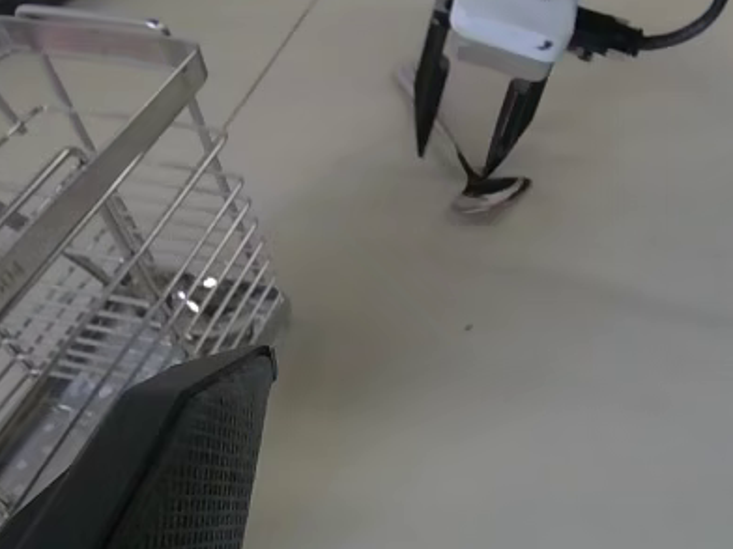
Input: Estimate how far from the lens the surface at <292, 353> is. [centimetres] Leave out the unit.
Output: 32.3
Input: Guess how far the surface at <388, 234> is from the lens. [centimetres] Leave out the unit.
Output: 36.5
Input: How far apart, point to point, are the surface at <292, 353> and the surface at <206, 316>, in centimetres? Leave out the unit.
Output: 4.0
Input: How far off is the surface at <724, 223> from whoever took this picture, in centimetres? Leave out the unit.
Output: 34.1
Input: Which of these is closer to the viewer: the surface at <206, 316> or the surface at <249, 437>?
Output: surface at <249, 437>
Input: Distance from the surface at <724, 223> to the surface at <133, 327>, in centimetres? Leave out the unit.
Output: 26.8
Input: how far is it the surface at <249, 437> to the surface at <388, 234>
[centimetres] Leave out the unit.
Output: 27.6
